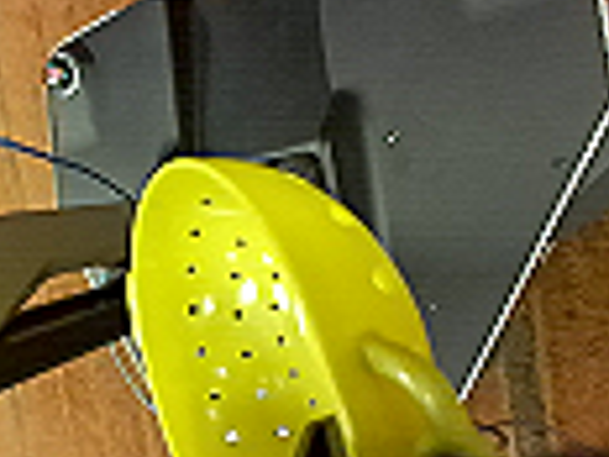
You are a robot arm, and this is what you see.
**Question:** Tell me the distance from the camera to the spot at pixel (333, 359). (in centimeters) Reply in plain English.
**Answer:** About 12.2 cm.

**Question:** Is the separation between the spot at pixel (254, 44) and the camera under 20 cm? (Y/N)
**Answer:** N

**Question:** Looking at this photo, what's the depth of the yellow perforated colander at (249, 328)? (in centimeters) Reply in plain English.
**Answer:** About 20.1 cm from the camera.

**Question:** Depth estimate for the spot at pixel (469, 349), please. (in centimeters) Reply in plain English.
**Answer:** I'd estimate 39.4 cm.

**Question:** depth check: the spot at pixel (118, 223) vs the spot at pixel (181, 428), which is farther
Reply in plain English.
**Answer:** the spot at pixel (118, 223)

